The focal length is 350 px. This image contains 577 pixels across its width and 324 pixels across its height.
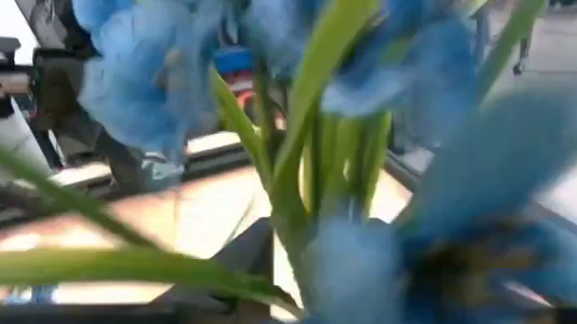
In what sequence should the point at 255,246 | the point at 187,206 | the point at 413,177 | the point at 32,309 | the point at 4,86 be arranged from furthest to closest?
the point at 187,206, the point at 413,177, the point at 4,86, the point at 255,246, the point at 32,309

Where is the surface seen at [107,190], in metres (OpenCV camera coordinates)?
(-0.279, 0.044, 0.535)

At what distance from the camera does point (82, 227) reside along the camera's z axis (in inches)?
18.94

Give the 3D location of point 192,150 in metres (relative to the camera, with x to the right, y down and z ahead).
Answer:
(-0.170, -0.020, 0.622)

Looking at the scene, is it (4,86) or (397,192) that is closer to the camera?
(4,86)

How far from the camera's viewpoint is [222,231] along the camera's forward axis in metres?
0.427

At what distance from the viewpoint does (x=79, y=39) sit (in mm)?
258

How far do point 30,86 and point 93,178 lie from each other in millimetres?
380

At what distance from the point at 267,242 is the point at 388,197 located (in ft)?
1.250

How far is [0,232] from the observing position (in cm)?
49.5

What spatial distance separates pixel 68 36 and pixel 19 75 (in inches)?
2.31

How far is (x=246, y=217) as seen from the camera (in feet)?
1.469

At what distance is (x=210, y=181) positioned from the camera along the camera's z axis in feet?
1.793

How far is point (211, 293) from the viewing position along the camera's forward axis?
0.060m

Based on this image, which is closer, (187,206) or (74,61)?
(74,61)

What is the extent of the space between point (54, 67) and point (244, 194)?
12.13 inches

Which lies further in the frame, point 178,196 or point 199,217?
point 178,196

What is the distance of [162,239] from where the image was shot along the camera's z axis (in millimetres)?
430

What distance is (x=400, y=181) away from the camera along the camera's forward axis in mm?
462

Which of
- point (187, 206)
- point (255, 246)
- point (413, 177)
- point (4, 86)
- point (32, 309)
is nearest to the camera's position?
point (32, 309)

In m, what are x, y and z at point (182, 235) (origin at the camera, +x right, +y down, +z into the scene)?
(-0.132, 0.092, 0.431)

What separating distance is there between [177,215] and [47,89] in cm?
27.5

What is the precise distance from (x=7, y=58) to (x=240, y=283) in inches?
9.23
